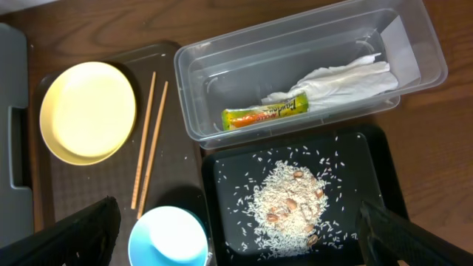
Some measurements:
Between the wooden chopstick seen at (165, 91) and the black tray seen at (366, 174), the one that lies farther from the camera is the wooden chopstick.
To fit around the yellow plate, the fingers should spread 18.6 cm.
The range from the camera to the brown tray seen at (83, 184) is 42.2 cm.
